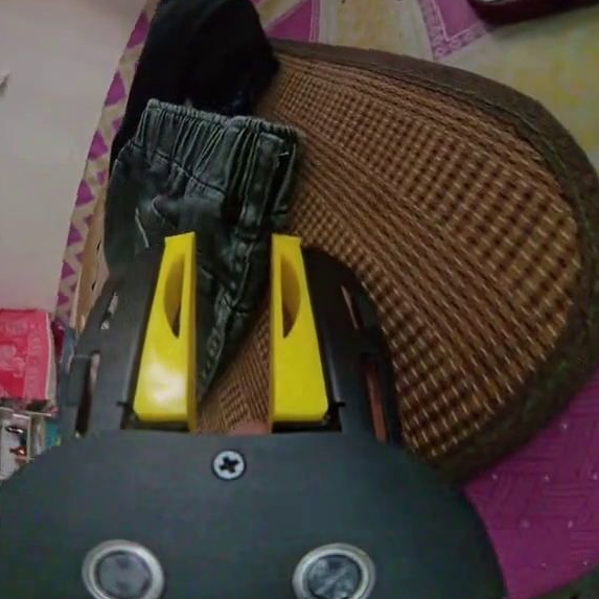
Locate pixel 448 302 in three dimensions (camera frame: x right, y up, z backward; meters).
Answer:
(0.058, -0.003, -0.111)

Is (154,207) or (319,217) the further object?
(154,207)

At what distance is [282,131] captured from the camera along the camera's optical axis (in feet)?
0.520

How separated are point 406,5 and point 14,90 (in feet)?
6.792

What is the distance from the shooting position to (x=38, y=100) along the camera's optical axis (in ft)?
3.237

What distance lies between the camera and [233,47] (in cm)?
18.6

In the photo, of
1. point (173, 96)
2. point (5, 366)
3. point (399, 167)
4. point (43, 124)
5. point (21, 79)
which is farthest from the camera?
point (5, 366)

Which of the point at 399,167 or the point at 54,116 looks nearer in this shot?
the point at 399,167

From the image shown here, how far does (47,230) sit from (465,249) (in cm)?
247.8

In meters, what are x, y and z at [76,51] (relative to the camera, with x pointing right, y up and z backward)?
(-1.179, 1.320, -0.908)

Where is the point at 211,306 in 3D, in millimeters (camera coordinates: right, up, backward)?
(-62, -6, -207)

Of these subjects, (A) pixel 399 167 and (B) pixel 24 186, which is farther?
(B) pixel 24 186

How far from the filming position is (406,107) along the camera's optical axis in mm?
125

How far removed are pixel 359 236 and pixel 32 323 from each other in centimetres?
310.8

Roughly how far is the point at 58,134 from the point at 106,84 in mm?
457

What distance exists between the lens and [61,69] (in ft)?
3.060

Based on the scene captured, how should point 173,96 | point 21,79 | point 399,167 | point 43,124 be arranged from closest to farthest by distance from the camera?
point 399,167 < point 173,96 < point 21,79 < point 43,124

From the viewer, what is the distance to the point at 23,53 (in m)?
0.736

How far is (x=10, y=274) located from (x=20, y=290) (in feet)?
0.659

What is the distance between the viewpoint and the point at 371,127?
14.1cm

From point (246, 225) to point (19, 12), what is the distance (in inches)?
78.94

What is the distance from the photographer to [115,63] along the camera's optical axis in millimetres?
1072

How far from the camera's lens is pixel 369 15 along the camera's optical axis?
0.148m
